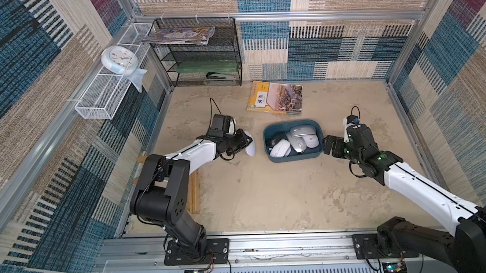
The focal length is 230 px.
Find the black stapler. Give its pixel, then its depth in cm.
(210, 75), 111.2 cm
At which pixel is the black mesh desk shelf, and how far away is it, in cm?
(206, 52), 112.9 cm
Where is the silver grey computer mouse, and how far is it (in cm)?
(299, 131), 99.2 cm
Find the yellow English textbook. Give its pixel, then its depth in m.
(281, 98), 1.145 m
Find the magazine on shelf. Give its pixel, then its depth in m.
(200, 35), 0.887 m
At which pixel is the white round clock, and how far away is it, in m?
(117, 60), 0.761 m
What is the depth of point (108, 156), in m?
0.805
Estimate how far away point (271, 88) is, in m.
1.192
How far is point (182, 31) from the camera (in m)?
0.935
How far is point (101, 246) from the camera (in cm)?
76.0
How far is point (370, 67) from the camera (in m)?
1.207
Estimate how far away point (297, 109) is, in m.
1.097
